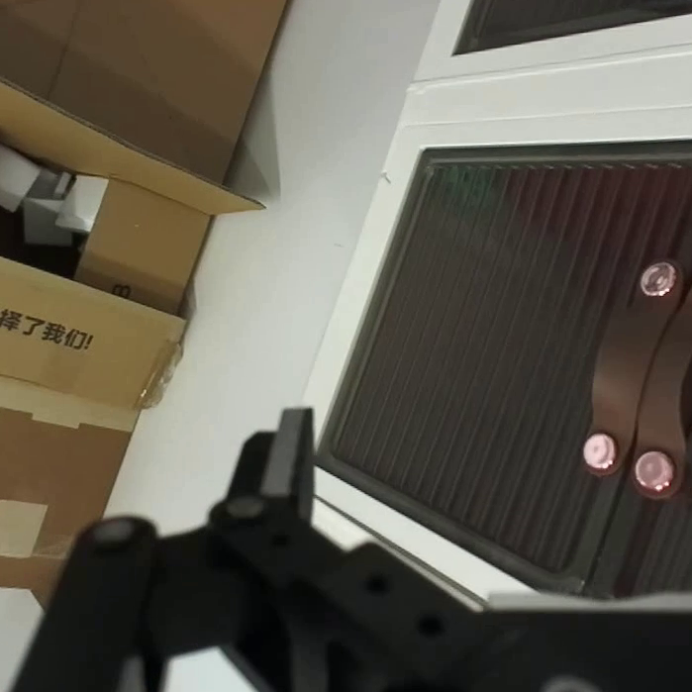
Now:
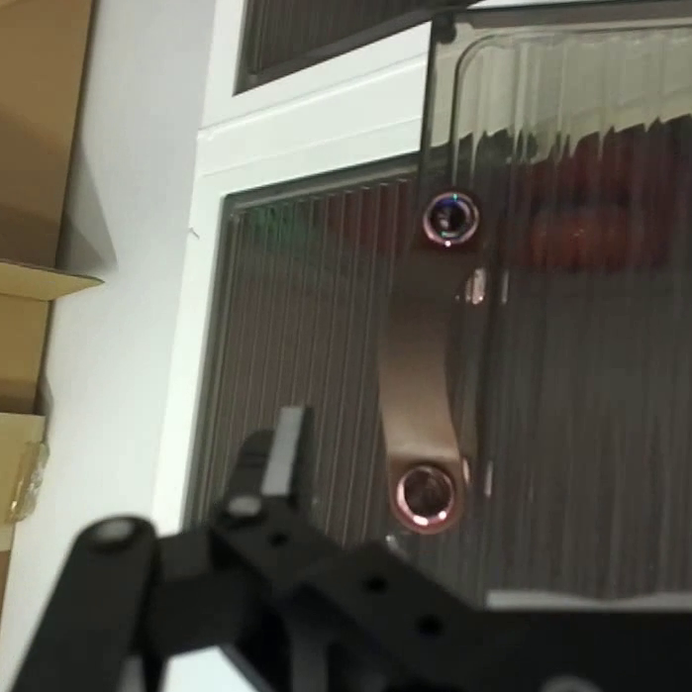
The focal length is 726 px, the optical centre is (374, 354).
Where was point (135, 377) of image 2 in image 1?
[275, 302]
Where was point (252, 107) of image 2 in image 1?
[469, 70]
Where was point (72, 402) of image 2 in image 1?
[213, 312]
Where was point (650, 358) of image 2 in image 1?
out of view
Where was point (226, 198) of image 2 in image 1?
[425, 151]
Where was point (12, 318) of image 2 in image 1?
[176, 223]
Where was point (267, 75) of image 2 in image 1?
[489, 41]
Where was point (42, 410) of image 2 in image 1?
[184, 314]
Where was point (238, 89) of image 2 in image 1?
[458, 50]
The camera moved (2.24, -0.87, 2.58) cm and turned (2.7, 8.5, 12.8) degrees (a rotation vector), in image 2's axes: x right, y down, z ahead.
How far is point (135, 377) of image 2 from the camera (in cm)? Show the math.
Match in image 1: (275, 302)
Lens distortion: small
With the camera's turn undone = (275, 302) rotated by (-2.7, -8.5, -12.8) degrees = (158, 371)
Parallax in x = 158 − 135 = 23 px
Pixels from centre = 158 − 374 = -216 px
Depth = (focal length × move right − pixels from centre × move ahead) / parallax = (726 × 2.24 − (-216) × 2.58) / 23 = (1626.24 − (-557.28)) / 23 = 2183.52 / 23 = 94.9 cm
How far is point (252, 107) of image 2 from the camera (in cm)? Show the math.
Match in image 1: (469, 70)
Lens distortion: small
With the camera's turn undone = (469, 70) rotated by (-2.7, -8.5, -12.8) degrees = (301, 107)
Parallax in x = 301 − 252 = 49 px
Pixels from centre = 301 − 374 = -73 px
Depth = (focal length × move right − pixels from centre × move ahead) / parallax = (726 × 2.24 − (-73) × 2.58) / 49 = (1626.24 − (-188.34)) / 49 = 1814.58 / 49 = 37.0 cm
